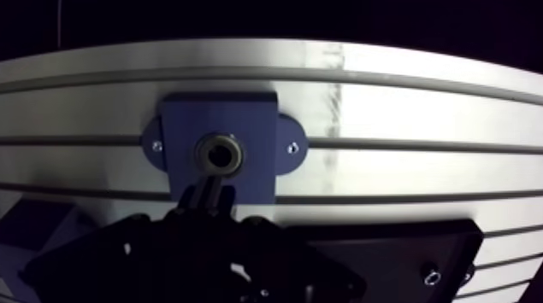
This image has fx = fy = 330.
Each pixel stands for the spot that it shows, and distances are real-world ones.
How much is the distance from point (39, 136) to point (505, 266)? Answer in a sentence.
That's roughly 20.6 in.

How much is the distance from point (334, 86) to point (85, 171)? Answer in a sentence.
That's roughly 8.3 in.

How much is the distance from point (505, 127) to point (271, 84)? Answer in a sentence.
That's roughly 8.1 in.

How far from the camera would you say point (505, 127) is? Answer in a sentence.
I'd estimate 9.2 in.

